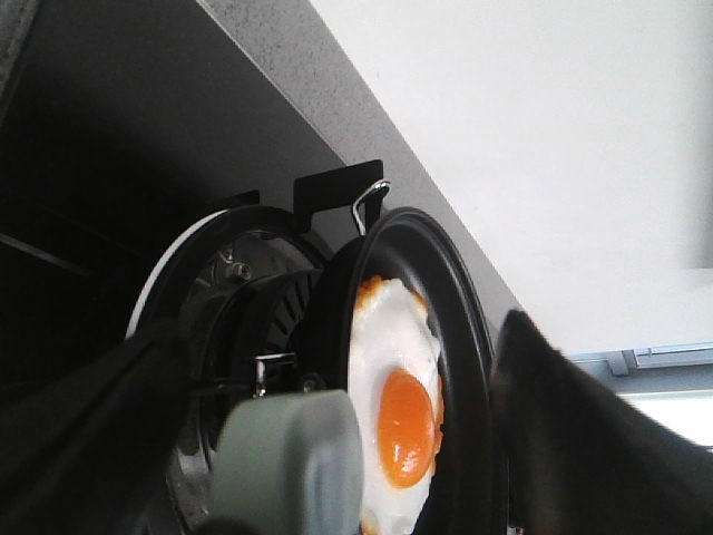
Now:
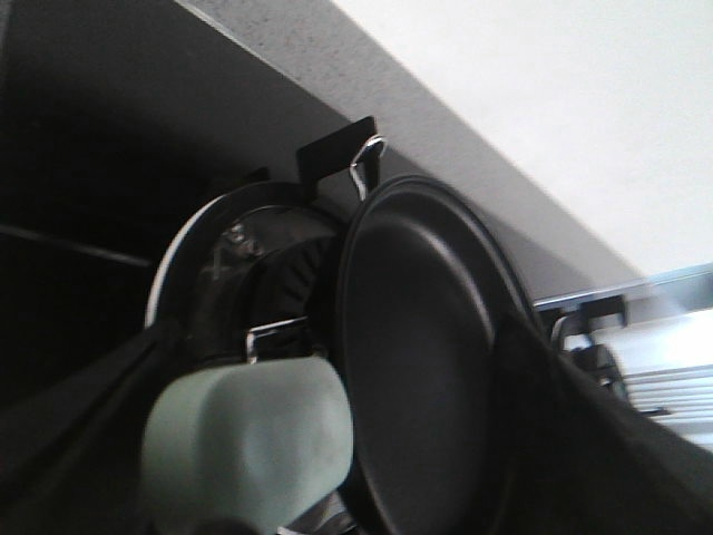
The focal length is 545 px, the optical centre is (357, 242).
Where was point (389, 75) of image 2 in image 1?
[376, 123]
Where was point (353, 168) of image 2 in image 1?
[355, 207]
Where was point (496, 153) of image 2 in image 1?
[453, 215]
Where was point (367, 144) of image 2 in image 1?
[373, 186]
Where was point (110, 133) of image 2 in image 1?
[125, 125]
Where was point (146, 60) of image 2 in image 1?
[169, 60]
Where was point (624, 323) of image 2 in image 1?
hidden
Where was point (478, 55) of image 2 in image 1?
[460, 122]
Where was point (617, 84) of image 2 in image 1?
[575, 174]
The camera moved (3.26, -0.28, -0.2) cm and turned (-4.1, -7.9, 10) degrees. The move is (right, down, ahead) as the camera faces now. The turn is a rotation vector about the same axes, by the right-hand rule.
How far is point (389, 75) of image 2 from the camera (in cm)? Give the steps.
Same point in image 1: (376, 123)
Lens distortion: small
With the camera's turn undone = (376, 123) rotated by (4.1, 7.9, -10) degrees = (428, 72)
Parallax in x = 428 − 389 = 39 px
Pixels from centre = 428 − 357 = 71 px
Depth = (focal length × move right − pixels from centre × move ahead) ÷ parallax = (545 × 3.26 − 71 × (-0.2)) ÷ 39 = (1776.7 − (-14.2)) ÷ 39 = 1790.9 ÷ 39 = 45.9 cm
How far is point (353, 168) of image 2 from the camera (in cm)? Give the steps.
Same point in image 1: (355, 207)
Lens distortion: small
With the camera's turn undone = (355, 207) rotated by (4.1, 7.9, -10) degrees = (421, 162)
Parallax in x = 421 − 353 = 68 px
Pixels from centre = 421 − 357 = 64 px
Depth = (focal length × move right − pixels from centre × move ahead) ÷ parallax = (545 × 3.26 − 64 × (-0.2)) ÷ 68 = (1776.7 − (-12.8)) ÷ 68 = 1789.5 ÷ 68 = 26.3 cm
